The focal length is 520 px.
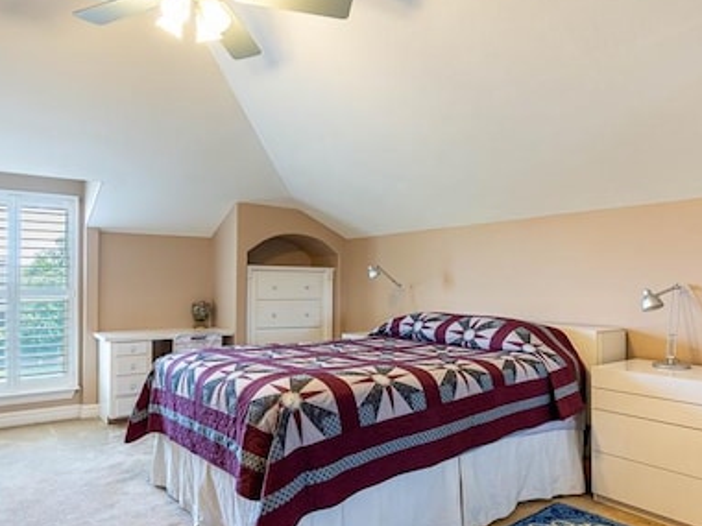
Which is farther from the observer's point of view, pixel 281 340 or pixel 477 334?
pixel 281 340

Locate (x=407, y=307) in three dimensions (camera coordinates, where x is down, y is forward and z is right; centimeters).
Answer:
(43, 495, 53)

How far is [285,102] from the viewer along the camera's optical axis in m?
3.75

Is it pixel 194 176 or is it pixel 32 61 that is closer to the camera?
pixel 32 61

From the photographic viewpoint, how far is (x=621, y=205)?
3.37 metres

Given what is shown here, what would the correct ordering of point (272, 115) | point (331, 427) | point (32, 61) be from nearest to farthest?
point (331, 427) < point (32, 61) < point (272, 115)

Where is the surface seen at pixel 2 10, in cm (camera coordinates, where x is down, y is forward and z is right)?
(-136, 286, -187)

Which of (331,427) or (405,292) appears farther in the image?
(405,292)

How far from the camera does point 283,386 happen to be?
2.15m

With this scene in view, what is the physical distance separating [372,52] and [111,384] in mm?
3413

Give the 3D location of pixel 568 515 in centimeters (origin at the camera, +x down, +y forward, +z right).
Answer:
(133, 271, 114)

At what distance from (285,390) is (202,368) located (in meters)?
0.74

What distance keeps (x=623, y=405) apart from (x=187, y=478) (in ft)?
7.70

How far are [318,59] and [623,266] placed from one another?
2.32 meters

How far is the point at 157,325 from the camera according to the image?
519 cm

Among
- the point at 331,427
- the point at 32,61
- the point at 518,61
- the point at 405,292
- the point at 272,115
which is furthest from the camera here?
the point at 405,292

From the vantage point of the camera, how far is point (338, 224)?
5408 millimetres

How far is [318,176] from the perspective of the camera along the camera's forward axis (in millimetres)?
4555

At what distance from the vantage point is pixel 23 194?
4564mm

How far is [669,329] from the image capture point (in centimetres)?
311

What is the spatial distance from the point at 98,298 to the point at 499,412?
3.82 m

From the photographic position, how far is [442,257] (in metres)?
4.61

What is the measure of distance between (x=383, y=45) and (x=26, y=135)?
264cm
